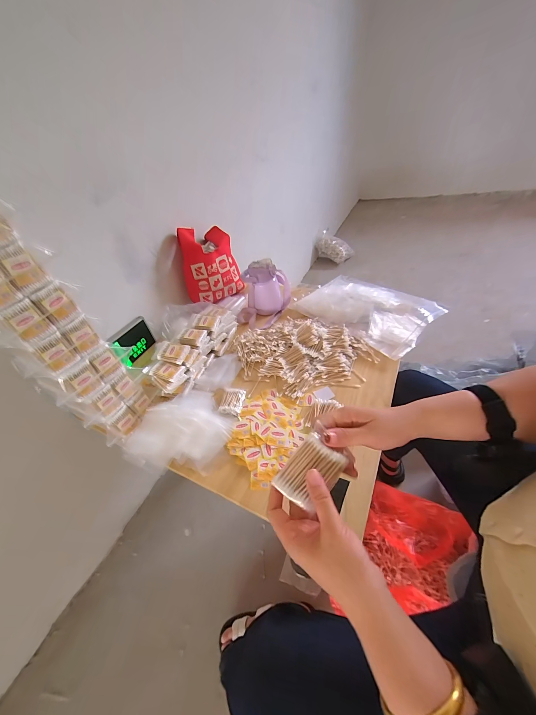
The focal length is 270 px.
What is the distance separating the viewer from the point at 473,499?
518mm

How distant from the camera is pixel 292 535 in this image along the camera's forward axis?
0.910 ft

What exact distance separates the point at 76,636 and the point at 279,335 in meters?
1.080

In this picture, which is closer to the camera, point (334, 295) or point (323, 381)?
point (323, 381)

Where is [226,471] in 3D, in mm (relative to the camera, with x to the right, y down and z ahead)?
(-87, 241, 566)

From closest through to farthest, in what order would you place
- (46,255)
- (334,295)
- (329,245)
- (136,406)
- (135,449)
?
(46,255) → (135,449) → (136,406) → (334,295) → (329,245)

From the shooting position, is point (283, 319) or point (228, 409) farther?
point (283, 319)

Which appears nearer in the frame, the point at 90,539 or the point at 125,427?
the point at 125,427

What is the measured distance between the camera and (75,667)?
0.751 m

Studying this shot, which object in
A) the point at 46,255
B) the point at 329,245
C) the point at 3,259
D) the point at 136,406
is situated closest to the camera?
the point at 3,259

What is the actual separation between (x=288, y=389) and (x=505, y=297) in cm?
176.9

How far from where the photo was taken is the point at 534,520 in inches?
8.84

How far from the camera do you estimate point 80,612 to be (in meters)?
0.836

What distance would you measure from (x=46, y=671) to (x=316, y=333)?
1217mm

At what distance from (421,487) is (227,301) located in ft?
3.188

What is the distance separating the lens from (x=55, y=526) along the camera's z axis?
37.19 inches

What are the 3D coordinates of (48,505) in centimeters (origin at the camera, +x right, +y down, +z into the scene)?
(-77.5, 52.2, 94.6)

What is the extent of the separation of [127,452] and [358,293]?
786mm

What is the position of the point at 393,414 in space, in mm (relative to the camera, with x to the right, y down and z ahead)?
(152, 69, 327)

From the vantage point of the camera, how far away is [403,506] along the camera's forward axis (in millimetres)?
779

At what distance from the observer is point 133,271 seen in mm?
916

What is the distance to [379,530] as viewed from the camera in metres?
0.714

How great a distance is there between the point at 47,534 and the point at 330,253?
7.991ft
